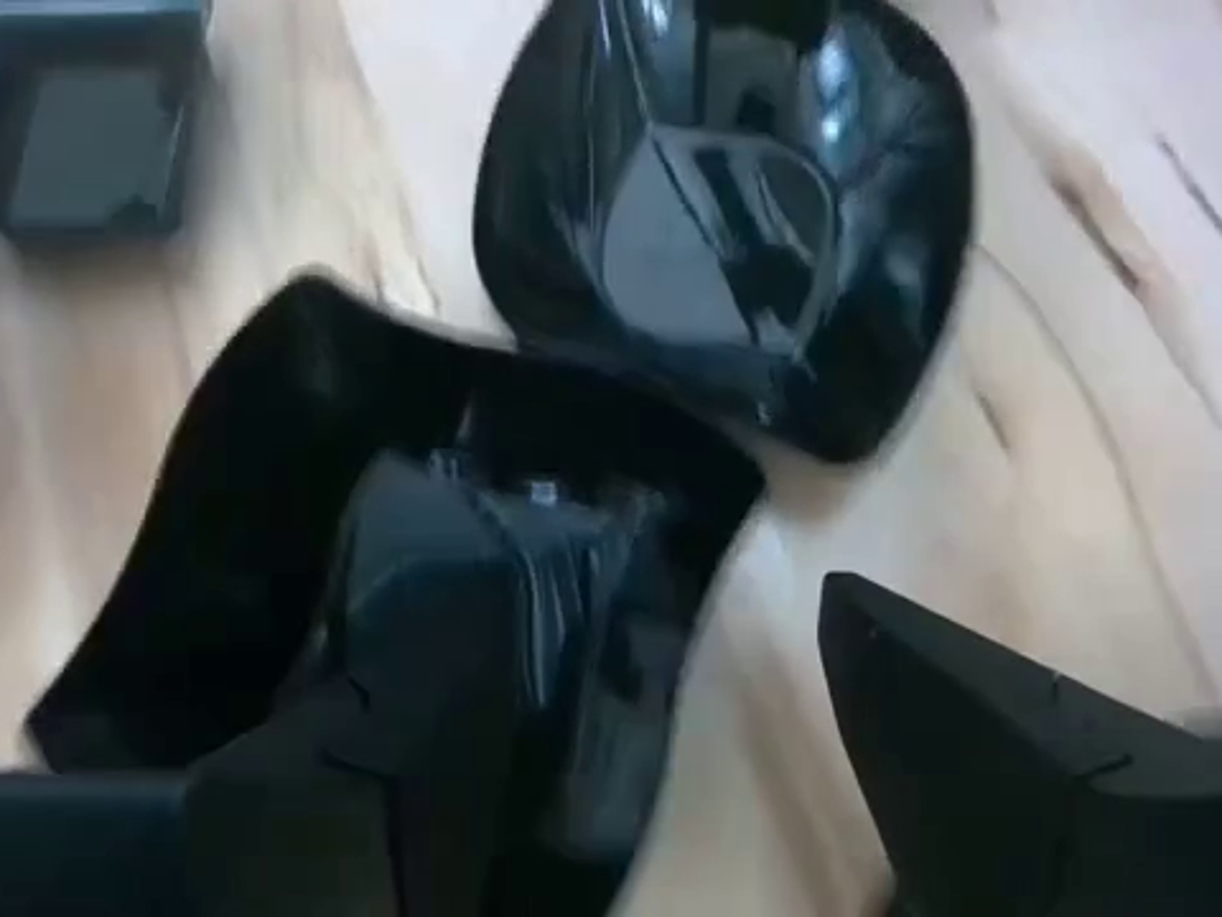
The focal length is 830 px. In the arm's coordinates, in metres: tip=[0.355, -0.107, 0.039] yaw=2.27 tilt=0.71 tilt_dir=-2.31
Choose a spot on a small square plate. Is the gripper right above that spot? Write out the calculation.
Small square plate: at (52, 118)
Where the gripper would land: (679, 642)
Gap right in the picture ≈ -0.132 m
Gap up in the picture ≈ 0.111 m
Picture right, in the arm's axes = (cos(yaw), sin(yaw)) = (cos(2.27), sin(2.27)) = (-0.644, 0.765)
Picture up, in the arm's axes = (-sin(yaw), cos(yaw)) = (-0.765, -0.644)
Move = gap right × picture right + gap up × picture up = -0.132 × (-0.644, 0.765) + 0.111 × (-0.765, -0.644) = (0.000, -0.172) m
Target = tip + move = (0.355, -0.107) + (0.000, -0.172) = (0.355, -0.279) m
Distance to move = √(0.000² + (-0.172)²) = 0.172 m
Lined up (within 0.02 m)? 0.172 ≥ 0.02, so no
